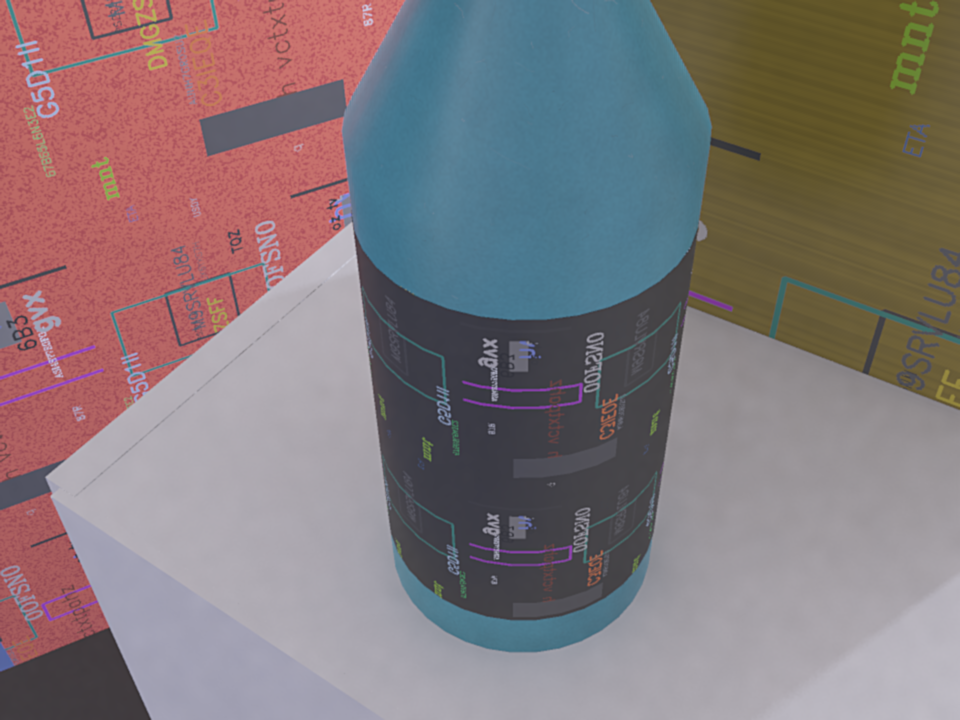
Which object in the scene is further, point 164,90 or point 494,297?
point 164,90

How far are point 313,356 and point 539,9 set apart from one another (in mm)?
197

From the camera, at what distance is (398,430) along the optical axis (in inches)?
9.99

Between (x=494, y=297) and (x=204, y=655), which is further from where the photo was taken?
(x=204, y=655)

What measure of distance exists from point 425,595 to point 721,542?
0.082 metres

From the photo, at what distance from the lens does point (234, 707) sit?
352mm

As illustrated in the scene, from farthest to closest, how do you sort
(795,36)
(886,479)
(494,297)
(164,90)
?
(164,90) > (886,479) > (795,36) > (494,297)

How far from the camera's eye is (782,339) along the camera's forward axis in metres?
0.366

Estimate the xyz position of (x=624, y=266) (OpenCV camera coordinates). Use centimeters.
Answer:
(2.5, -1.6, 20.8)

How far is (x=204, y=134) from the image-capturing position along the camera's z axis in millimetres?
838

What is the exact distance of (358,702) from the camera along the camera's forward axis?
0.286 meters

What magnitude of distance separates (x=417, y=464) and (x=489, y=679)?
2.63 inches

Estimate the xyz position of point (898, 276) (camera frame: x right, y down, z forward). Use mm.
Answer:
(116, -23, 328)

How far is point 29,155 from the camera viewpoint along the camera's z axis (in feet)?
2.581

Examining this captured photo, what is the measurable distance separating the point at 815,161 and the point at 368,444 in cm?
14.7

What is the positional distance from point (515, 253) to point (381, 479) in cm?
14.6

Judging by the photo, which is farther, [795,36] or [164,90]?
[164,90]

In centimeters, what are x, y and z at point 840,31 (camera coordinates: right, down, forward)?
(8.9, -8.1, 29.2)

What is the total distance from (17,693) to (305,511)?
0.536m

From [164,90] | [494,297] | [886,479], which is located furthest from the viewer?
[164,90]

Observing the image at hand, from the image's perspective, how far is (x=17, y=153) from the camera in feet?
2.566

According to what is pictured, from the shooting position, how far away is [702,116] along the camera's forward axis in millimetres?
216

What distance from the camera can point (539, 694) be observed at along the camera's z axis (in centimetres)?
28.6
